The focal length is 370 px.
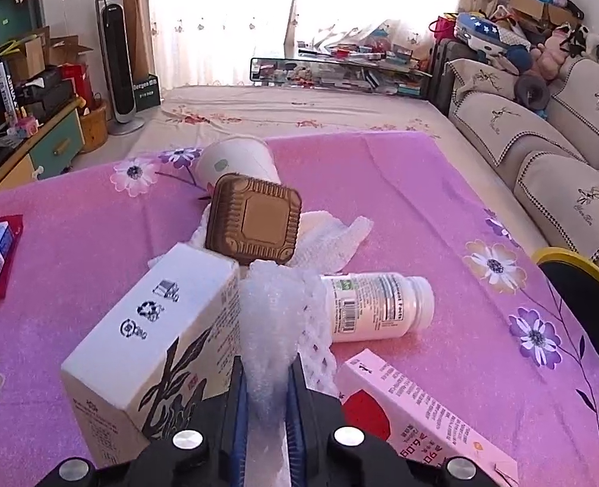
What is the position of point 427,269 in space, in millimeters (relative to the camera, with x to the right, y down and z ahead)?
(116, 22, 317)

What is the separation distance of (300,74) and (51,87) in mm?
1593

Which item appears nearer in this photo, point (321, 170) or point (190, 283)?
point (190, 283)

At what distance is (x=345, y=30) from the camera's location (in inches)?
96.69

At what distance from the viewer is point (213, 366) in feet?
0.457

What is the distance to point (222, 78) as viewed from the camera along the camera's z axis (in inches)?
99.91

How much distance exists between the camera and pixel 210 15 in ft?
7.354

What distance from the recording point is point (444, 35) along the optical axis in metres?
2.206

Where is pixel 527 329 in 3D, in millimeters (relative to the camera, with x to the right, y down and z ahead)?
(207, 70, 277)

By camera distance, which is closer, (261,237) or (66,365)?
(66,365)

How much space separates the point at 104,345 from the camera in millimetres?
104

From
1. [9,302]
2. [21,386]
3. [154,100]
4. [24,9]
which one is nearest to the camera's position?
[21,386]

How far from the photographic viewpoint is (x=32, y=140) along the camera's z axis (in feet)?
4.163

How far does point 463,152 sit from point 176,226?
182.2cm

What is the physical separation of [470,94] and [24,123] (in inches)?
92.07

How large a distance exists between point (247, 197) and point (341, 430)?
205 millimetres

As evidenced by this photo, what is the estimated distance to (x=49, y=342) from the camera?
0.221 metres

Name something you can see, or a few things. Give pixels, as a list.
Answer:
- white foam net (276,339)
